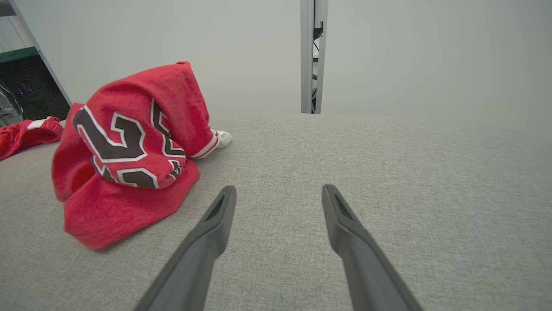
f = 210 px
Judging by eye, the red garment at (125, 176) is 6.5 inches from the camera.
The physical width of the red garment at (125, 176) comes out to 6.4 inches.
